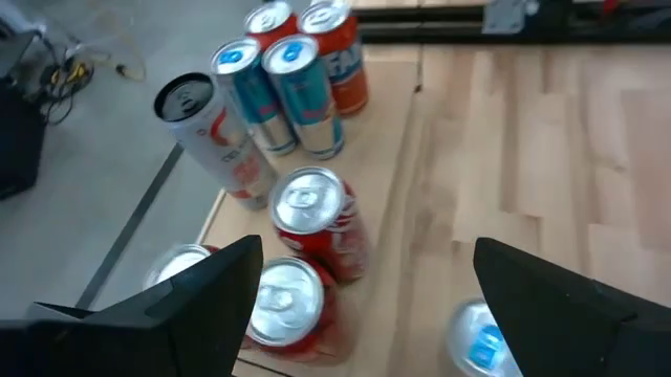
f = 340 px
In distance from the camera, the Coca-Cola can seen at [318, 223] compared with the orange can seen at [327, 21] is closer.
Along the image's vertical axis, the Coca-Cola can seen at [318, 223] is displaced from the orange can seen at [327, 21] in this direction: down.
In image terms, the vertical direction the Coca-Cola can seen at [318, 223] must move to reach the red can seen at [271, 25] is up.
In terms of distance from the viewer, the red can seen at [271, 25] is, compared with the Coca-Cola can seen at [318, 223], farther.
